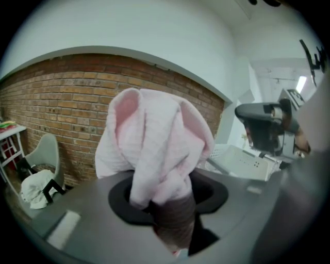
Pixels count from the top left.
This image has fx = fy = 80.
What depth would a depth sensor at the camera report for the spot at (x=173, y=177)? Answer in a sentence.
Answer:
The spot at (x=173, y=177) has a depth from the camera of 7.0 centimeters.
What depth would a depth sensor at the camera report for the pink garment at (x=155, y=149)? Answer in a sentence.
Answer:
The pink garment at (x=155, y=149) has a depth from the camera of 6.5 centimeters.
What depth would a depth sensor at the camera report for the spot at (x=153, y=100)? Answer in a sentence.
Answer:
The spot at (x=153, y=100) has a depth from the camera of 8.4 centimeters.
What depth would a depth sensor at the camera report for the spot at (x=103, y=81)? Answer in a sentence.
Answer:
The spot at (x=103, y=81) has a depth from the camera of 41.7 centimeters.
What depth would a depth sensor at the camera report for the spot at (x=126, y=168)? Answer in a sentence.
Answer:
The spot at (x=126, y=168) has a depth from the camera of 7.6 centimeters.
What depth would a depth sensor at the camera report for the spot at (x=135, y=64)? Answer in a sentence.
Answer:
The spot at (x=135, y=64) has a depth from the camera of 46.6 centimeters.
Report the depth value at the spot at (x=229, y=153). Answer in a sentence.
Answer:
The distance from the camera to the spot at (x=229, y=153) is 38.8 centimeters.
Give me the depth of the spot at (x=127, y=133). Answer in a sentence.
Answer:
The depth of the spot at (x=127, y=133) is 8.0 centimeters.
